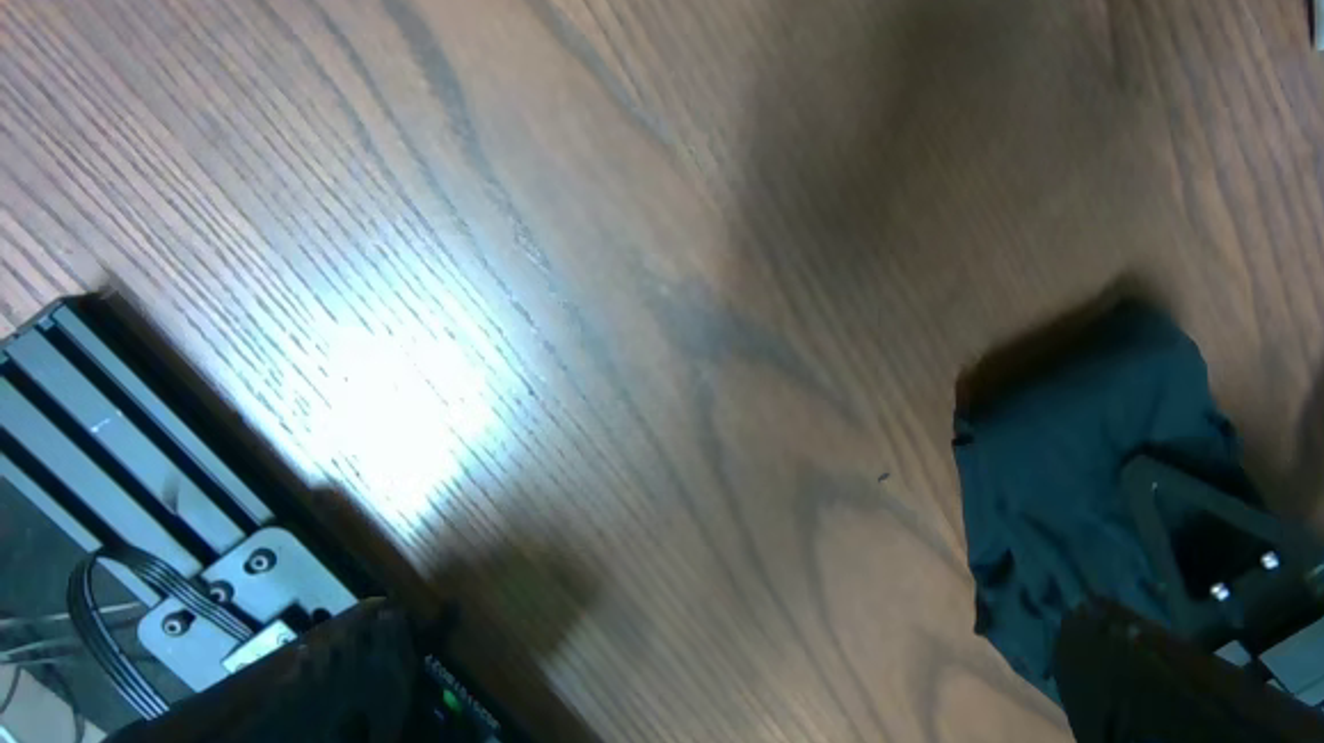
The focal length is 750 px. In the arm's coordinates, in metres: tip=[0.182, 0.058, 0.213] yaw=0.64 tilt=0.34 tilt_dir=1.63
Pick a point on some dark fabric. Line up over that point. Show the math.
Dark fabric: pixel (1121, 403)
Going straight down, the gripper lands at: (635, 360)
Error right in the picture ≈ 0.207 m
Error up in the picture ≈ -0.018 m
Picture right, in the arm's axes = (cos(yaw), sin(yaw)) = (cos(0.64), sin(0.64)) = (0.802, 0.597)
Picture up, in the arm's axes = (-sin(yaw), cos(yaw)) = (-0.597, 0.802)
Move = error right * picture right + error up * picture up = 0.207 * (0.802, 0.597) + (-0.018) * (-0.597, 0.802) = (0.177, 0.109) m
Goal = tip + move = (0.182, 0.058) + (0.177, 0.109) = (0.359, 0.167) m
Distance to move = sqrt(0.177^2 + 0.109^2) = 0.208 m
Lined up already (within 0.02 m)? 0.208 >= 0.02, so no
